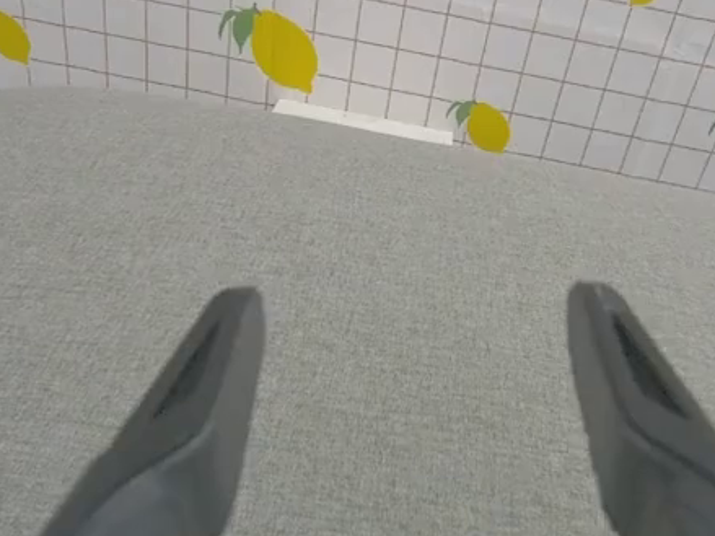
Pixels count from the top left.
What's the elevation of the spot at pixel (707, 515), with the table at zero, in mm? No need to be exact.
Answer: 129 mm
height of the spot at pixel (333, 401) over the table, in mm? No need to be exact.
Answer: 0 mm
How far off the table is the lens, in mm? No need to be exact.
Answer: 193 mm
